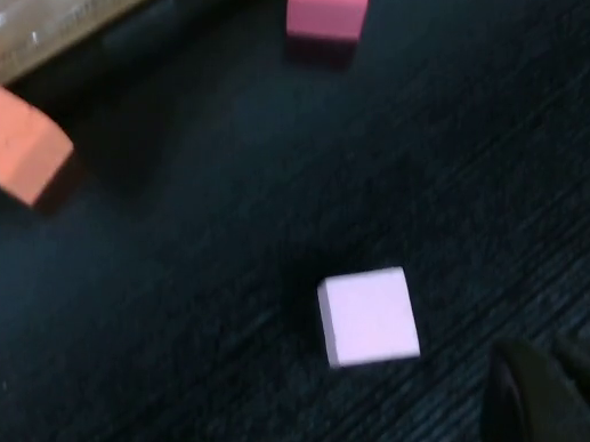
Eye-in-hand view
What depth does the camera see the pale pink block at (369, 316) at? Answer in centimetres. 29.2 centimetres.
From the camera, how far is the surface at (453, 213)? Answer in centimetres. 34.4 centimetres.
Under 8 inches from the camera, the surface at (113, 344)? Nope.
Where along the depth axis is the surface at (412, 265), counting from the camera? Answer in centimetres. 33.7 centimetres.
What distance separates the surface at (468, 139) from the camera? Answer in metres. 0.354 metres.
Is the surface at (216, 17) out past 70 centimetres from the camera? Nope.
